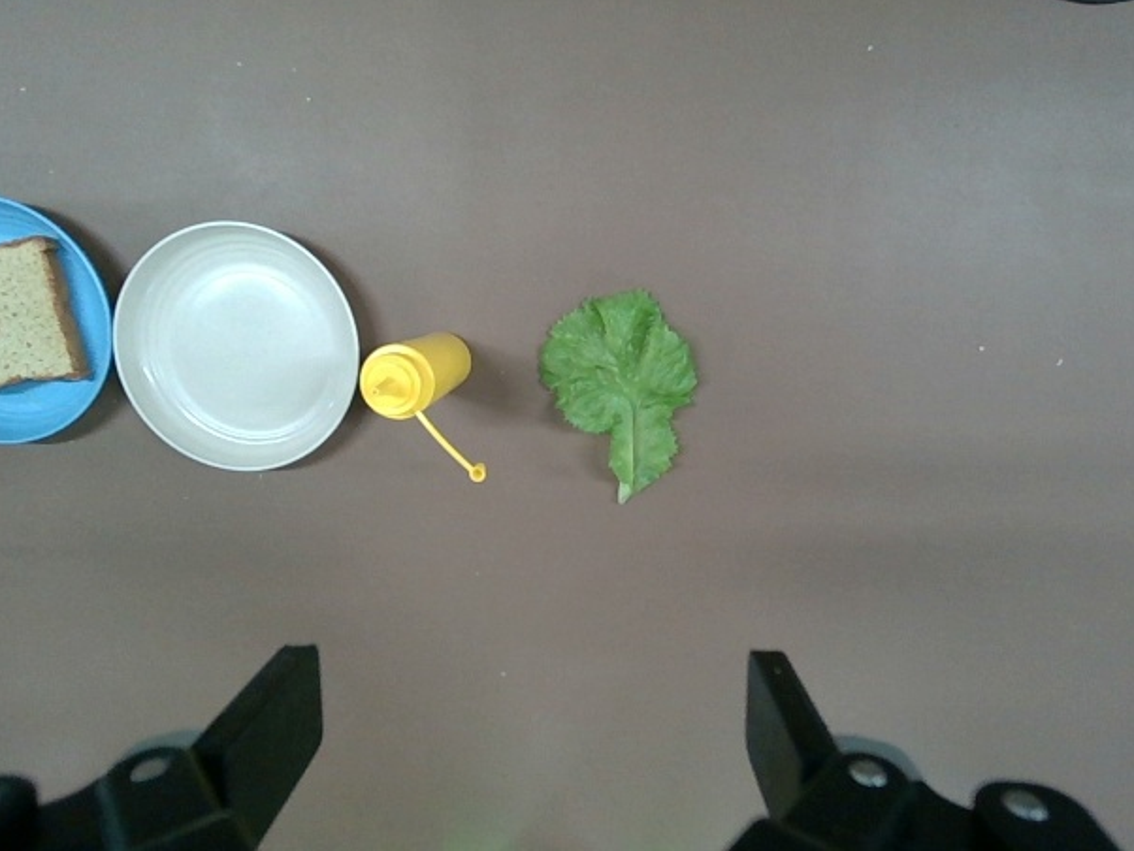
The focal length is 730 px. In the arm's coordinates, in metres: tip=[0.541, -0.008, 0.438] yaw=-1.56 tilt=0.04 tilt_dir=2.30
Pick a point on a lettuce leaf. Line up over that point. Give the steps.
Lettuce leaf: at (615, 366)
Where the gripper would land: (587, 401)
Offset right in the image ~ 0.022 m
Offset up in the image ~ 0.028 m
Image right, in the arm's axes = (cos(yaw), sin(yaw)) = (cos(-1.56), sin(-1.56)) = (0.011, -1.000)
Image up, in the arm's axes = (-sin(yaw), cos(yaw)) = (1.000, 0.011)
Move = offset right * image right + offset up * image up = 0.022 * (0.011, -1.000) + 0.028 * (1.000, 0.011) = (0.028, -0.022) m
Goal = tip + move = (0.541, -0.008) + (0.028, -0.022) = (0.569, -0.030) m
Length of the move = sqrt(0.028**2 + (-0.022)**2) = 0.036 m
Lined up before moving (within 0.02 m)? 0.036 >= 0.02, so no
